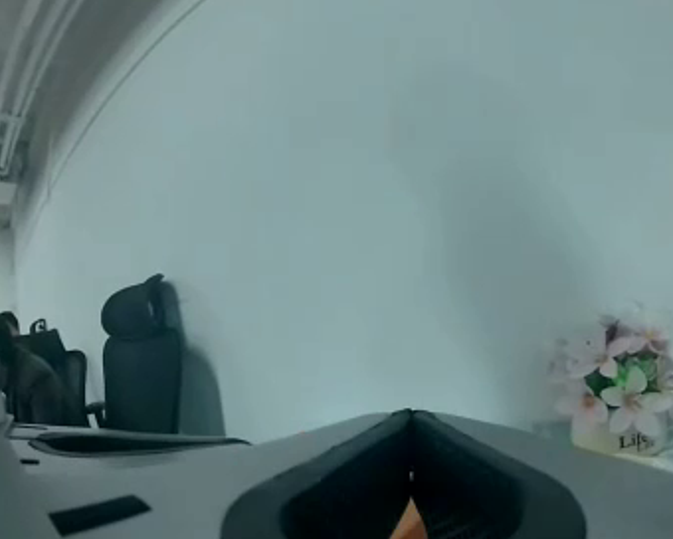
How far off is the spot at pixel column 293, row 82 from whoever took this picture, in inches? Around 24.3in
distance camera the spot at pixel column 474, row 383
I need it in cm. Around 42.2cm
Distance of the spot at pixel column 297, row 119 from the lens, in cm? Around 60.7cm
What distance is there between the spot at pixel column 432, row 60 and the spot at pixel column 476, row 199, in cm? Around 27.2cm
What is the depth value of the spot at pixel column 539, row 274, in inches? Around 14.4in
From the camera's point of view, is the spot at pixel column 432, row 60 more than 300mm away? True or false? True
